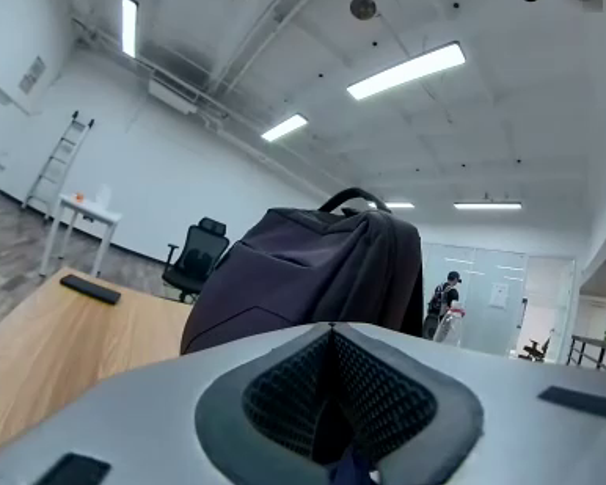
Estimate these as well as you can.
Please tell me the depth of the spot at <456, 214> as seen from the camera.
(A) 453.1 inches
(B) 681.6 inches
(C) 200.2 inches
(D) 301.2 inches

C

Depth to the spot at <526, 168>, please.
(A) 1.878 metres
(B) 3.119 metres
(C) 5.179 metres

B

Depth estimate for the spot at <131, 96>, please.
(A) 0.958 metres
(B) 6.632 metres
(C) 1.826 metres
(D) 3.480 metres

D

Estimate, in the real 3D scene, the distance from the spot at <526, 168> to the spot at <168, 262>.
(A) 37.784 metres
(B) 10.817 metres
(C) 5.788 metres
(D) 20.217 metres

C

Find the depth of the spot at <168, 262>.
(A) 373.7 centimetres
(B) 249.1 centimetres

B

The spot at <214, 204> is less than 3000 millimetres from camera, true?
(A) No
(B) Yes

A

